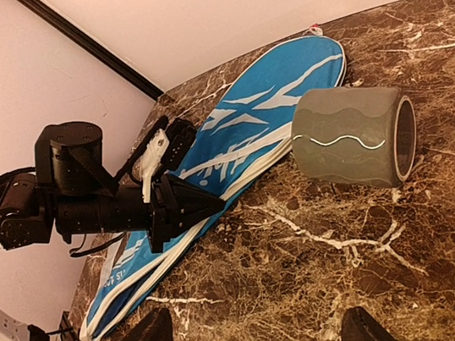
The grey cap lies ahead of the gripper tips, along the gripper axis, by 138 millimeters.
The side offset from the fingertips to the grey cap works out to 71 millimeters to the right.
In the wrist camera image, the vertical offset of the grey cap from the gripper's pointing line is 25 millimeters up.
